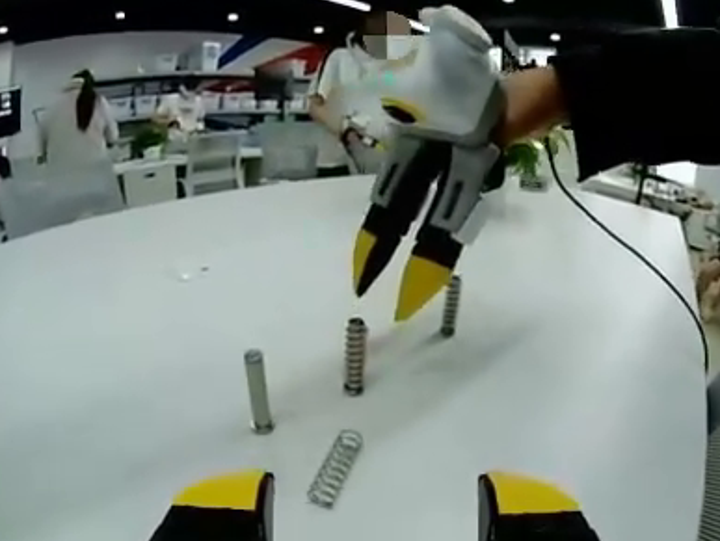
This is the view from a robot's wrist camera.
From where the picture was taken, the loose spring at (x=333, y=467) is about 20.9 cm away.
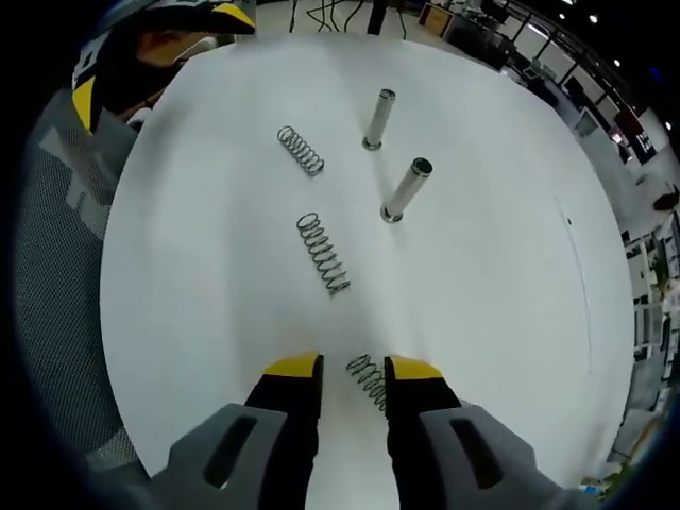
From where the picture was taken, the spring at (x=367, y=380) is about 12.7 cm away.
